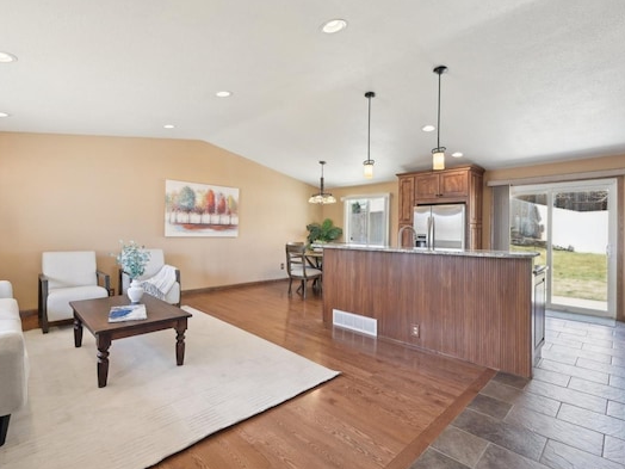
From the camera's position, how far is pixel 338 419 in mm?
2122

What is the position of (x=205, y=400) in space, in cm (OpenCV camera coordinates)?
(-77, 118, 223)

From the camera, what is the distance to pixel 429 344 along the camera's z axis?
340 centimetres

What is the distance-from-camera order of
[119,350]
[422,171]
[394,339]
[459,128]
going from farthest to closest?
[422,171]
[459,128]
[394,339]
[119,350]

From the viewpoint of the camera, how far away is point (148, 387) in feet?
7.71

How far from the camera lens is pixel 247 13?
2115mm

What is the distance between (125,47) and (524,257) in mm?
3632

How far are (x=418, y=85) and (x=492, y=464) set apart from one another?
3192 mm

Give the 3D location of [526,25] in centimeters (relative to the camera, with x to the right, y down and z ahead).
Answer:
(154, -152, 245)

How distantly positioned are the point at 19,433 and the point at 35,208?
3.51 m

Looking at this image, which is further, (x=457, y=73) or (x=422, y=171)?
(x=422, y=171)

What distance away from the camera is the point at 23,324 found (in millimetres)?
3694

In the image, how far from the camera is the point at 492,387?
2.68 meters

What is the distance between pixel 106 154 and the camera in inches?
184

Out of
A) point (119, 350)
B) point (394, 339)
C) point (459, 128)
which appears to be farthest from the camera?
point (459, 128)

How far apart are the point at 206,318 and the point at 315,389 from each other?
2.26m

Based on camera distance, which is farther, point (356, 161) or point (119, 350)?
point (356, 161)

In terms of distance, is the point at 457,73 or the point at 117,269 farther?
the point at 117,269

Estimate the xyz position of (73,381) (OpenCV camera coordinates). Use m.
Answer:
(-1.88, 1.15, 2.37)

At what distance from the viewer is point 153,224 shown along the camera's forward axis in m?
5.20

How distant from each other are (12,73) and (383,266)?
3.91m

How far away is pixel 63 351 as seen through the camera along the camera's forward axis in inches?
115

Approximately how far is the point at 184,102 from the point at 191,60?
3.41 ft
